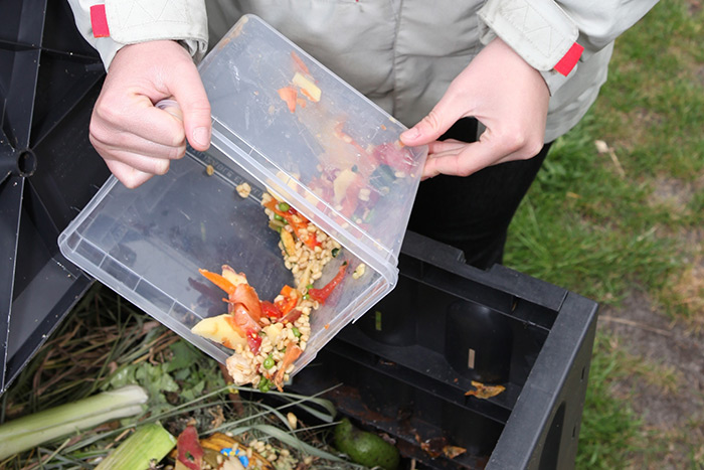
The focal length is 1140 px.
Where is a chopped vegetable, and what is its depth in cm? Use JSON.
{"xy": [220, 330], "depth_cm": 97.7}
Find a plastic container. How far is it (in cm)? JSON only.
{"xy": [261, 155], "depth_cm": 90.6}
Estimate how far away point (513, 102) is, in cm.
93.0
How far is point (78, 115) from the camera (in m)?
1.02
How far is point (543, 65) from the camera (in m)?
0.93
